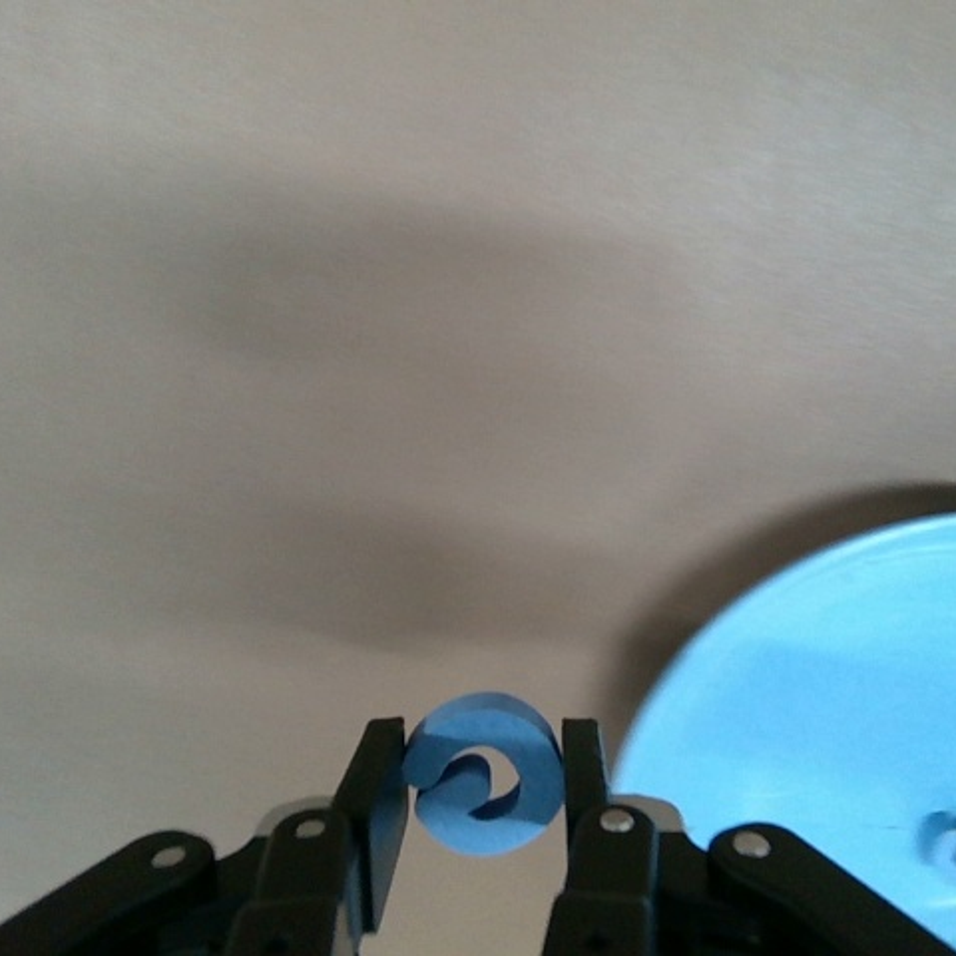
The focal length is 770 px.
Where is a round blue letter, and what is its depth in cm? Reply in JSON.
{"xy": [475, 777], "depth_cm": 14.9}
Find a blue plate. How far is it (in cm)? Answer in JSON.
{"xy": [927, 680], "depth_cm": 22.5}
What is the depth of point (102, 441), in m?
0.222
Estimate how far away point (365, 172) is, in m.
0.197
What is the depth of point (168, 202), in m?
0.202
